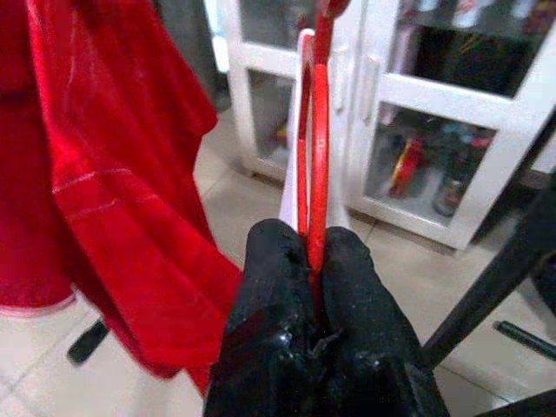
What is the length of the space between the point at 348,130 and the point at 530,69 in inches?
14.73

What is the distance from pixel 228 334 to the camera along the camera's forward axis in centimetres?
6.4

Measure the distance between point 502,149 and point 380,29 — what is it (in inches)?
13.19

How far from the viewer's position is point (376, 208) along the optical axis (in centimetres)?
98.4

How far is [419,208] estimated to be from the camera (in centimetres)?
95.0

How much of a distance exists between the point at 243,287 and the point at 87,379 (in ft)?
3.082

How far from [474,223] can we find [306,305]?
2.966ft

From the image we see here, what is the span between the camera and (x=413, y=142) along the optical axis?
2.915ft

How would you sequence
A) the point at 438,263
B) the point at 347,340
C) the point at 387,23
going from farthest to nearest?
the point at 438,263, the point at 387,23, the point at 347,340

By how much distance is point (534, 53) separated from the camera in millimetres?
572

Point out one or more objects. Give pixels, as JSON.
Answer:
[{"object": "red hanger", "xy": [316, 130]}]

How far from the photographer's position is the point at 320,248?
82 mm

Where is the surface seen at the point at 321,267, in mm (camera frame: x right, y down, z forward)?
(10, 14, 82)

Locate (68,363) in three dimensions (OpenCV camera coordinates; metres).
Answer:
(-0.496, 0.375, 0.838)

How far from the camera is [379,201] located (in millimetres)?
977

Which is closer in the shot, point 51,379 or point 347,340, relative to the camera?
point 347,340

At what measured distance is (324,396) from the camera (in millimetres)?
59

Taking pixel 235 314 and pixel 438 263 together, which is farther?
pixel 438 263
